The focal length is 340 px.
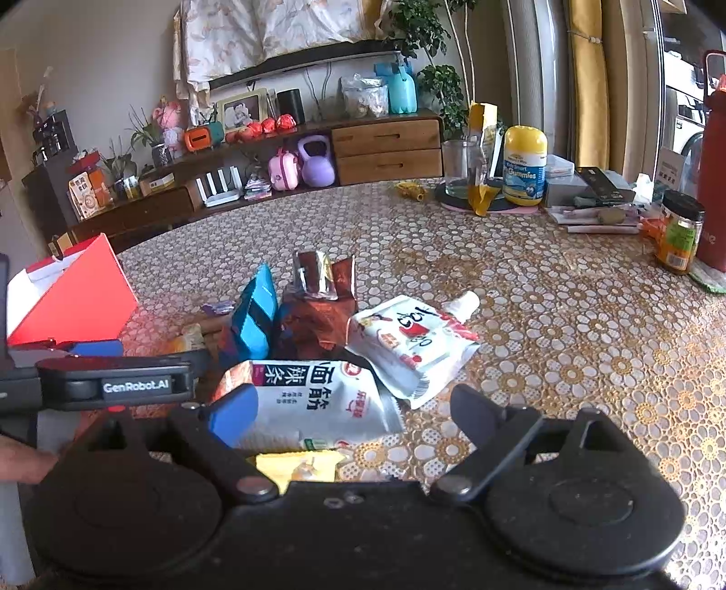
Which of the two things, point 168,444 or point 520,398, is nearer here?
point 168,444

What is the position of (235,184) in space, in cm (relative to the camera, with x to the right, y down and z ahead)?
(-68.0, -69.4, 171.6)

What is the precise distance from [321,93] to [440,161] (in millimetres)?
775

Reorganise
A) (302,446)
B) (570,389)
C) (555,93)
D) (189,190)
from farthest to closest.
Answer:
1. (189,190)
2. (555,93)
3. (570,389)
4. (302,446)

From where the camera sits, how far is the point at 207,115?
154.7 cm

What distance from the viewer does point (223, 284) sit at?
1.208ft

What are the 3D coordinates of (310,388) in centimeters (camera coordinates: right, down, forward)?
(-2.6, 4.4, 18.5)

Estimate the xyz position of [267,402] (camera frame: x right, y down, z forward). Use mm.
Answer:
(-53, 55, 188)

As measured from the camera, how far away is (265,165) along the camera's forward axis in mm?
1678

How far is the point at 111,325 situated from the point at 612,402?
18.60 inches

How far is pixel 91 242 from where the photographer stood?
0.987 feet

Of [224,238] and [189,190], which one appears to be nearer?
[224,238]

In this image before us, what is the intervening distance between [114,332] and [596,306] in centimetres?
49.6

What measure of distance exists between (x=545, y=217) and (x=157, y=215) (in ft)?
6.499

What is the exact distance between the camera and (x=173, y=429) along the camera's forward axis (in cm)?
7.5

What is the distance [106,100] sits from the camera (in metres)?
1.478

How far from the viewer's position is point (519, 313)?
0.260 meters

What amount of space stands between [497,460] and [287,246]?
388mm

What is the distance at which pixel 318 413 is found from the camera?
173 millimetres

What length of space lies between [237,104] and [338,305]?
190.9 centimetres

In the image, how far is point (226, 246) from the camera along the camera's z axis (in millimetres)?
451

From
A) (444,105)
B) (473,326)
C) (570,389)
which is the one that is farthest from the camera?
(444,105)

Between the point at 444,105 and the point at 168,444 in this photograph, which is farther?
the point at 444,105
